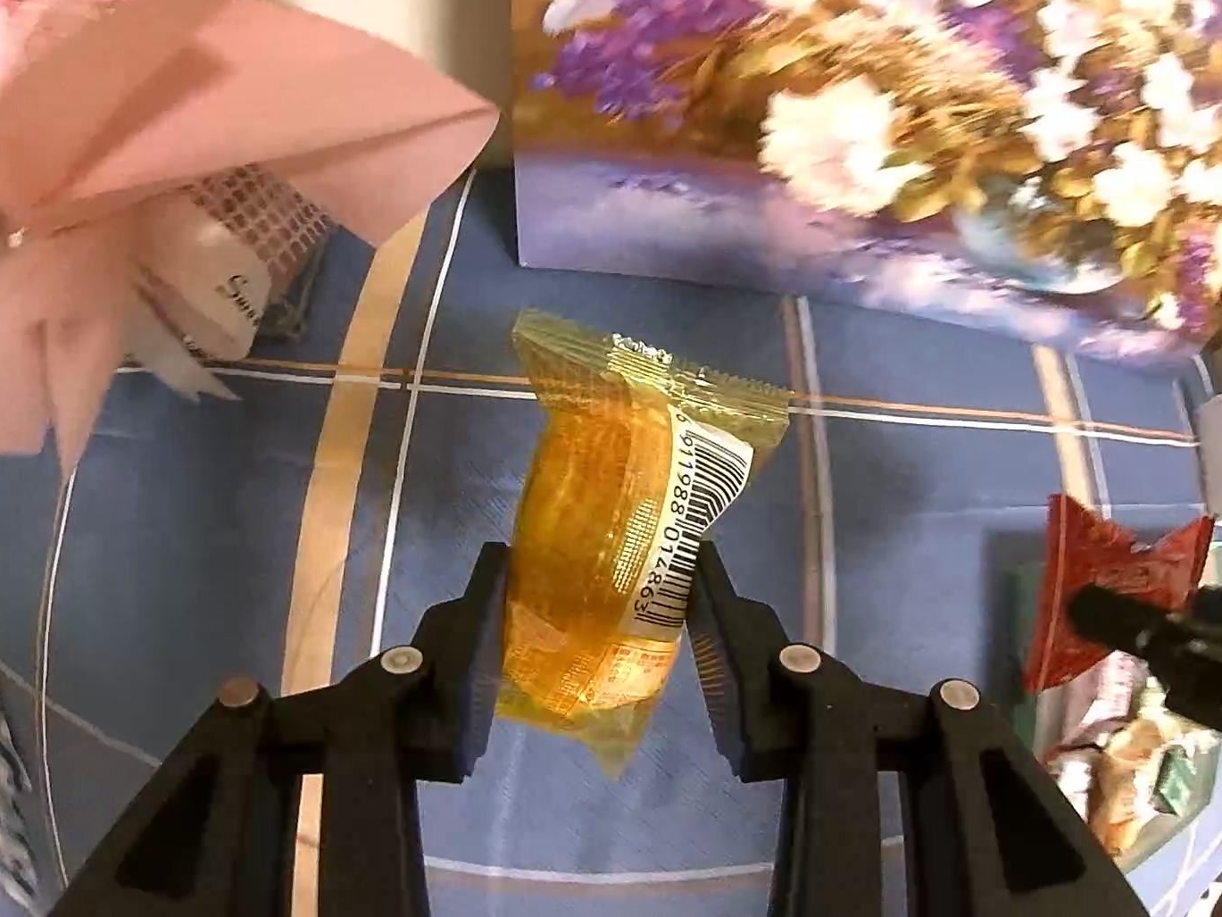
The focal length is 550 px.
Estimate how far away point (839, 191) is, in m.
0.23
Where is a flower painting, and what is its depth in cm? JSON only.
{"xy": [964, 63], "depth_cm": 16.0}
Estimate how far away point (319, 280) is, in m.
0.28
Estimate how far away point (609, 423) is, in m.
0.11
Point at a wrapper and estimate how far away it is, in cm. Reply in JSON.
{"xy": [652, 442], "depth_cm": 10.7}
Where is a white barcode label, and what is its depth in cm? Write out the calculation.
Pixel: (711, 462)
Endpoints: (665, 640), (712, 427)
Apparent span = √((712 − 665)² + (640 − 427)²) = 218 px
Real span ≈ 4.5 cm
Depth = focal length × real span ÷ apparent span = 550 × 4.5 ÷ 218 = 11.4 cm
